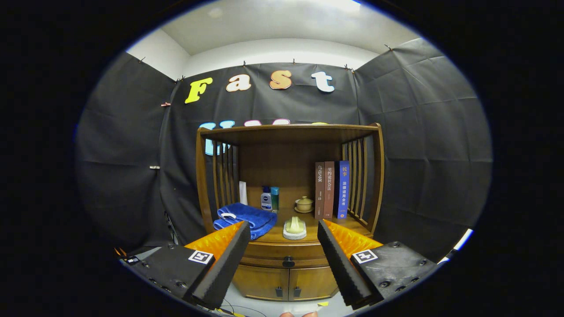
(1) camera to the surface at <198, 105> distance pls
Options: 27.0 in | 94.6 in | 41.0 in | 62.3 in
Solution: 41.0 in
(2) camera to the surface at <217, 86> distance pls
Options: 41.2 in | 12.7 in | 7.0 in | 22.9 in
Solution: 41.2 in
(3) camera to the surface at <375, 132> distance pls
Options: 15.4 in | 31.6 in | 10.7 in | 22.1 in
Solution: 15.4 in
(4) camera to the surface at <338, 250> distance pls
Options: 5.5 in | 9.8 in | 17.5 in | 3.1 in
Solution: 3.1 in
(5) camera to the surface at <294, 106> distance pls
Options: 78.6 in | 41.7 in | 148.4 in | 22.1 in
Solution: 41.7 in
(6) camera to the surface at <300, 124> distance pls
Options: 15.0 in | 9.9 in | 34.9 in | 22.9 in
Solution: 15.0 in
